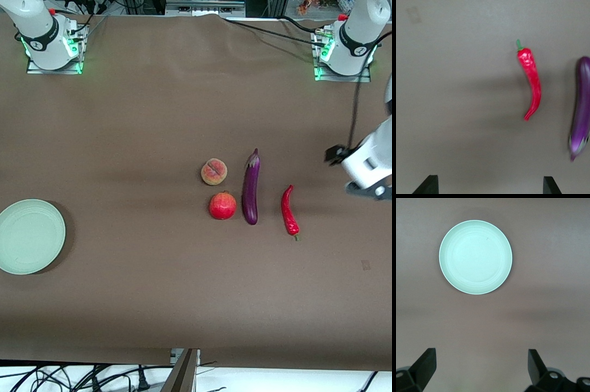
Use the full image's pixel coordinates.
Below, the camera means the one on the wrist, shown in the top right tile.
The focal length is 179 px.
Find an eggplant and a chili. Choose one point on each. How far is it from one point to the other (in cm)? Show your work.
Eggplant: at (584, 104), depth ~ 37.4 cm
Chili: at (531, 82), depth ~ 37.6 cm
Gap across the image ~ 12.0 cm
Depth gap = 37.6 - 37.4 = 0.2 cm
Distance = sqrt(gap across the image**2 + depth gap**2) = sqrt(12.0**2 + 0.2**2) = 12.0 cm
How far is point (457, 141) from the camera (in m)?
0.444
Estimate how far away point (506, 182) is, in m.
0.486
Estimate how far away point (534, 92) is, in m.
0.382
